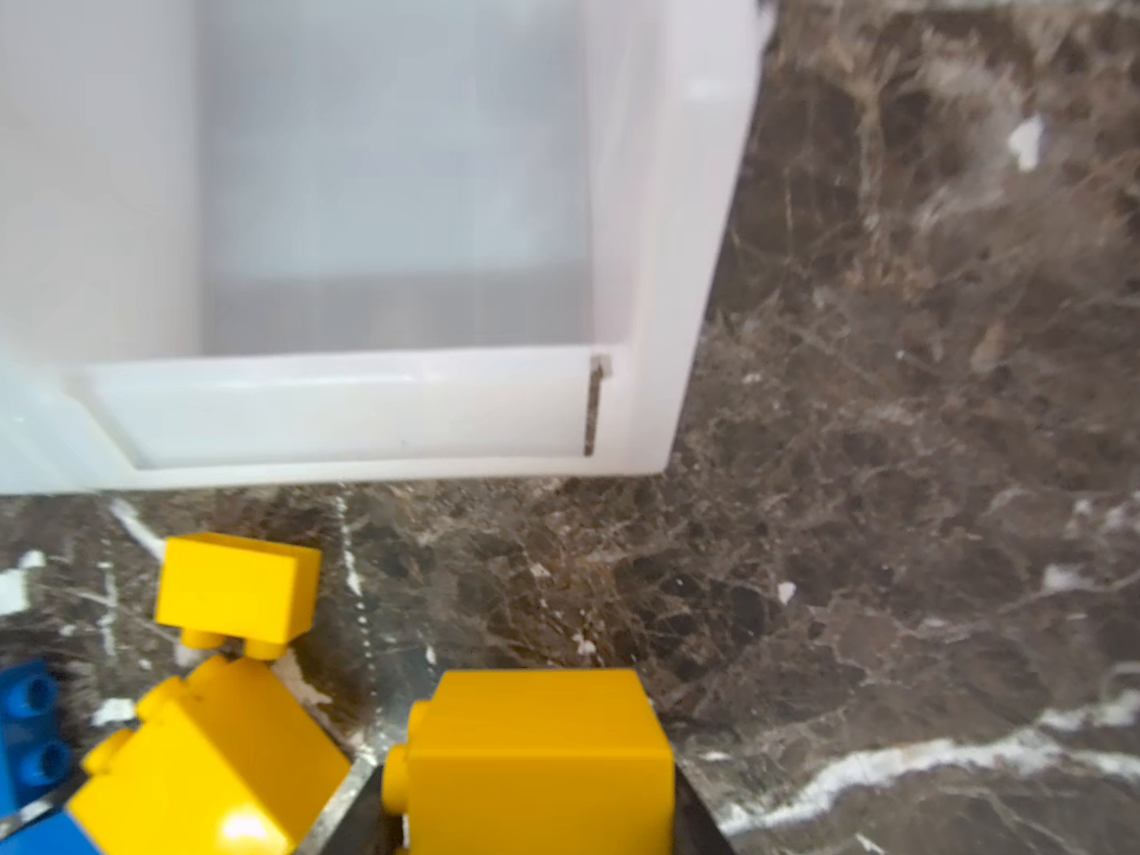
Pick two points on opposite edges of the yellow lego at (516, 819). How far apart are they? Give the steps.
True size ~ 3.9 cm
Edge pixels: (408, 819), (673, 819)
Apparent size = 673 - 408 = 265 px
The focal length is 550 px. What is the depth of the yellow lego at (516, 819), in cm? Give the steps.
Depth = focal length * true size / apparent size = 550 * 3.9 / 265 = 8.1 cm
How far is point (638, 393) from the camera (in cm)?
9.4
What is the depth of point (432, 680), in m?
0.141
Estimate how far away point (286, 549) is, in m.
0.135
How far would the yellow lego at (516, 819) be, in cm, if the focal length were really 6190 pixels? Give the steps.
Depth = focal length * true size / apparent size = 6190 * 3.9 / 265 = 91.1 cm
